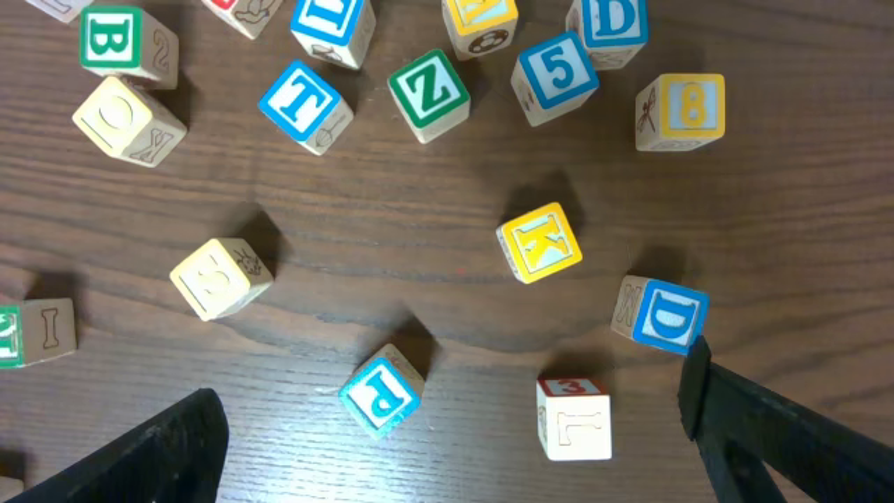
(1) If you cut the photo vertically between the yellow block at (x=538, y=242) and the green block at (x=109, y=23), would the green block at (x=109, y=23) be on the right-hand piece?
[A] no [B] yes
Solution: [A] no
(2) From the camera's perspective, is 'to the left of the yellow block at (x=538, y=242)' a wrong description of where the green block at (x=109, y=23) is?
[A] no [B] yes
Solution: [A] no
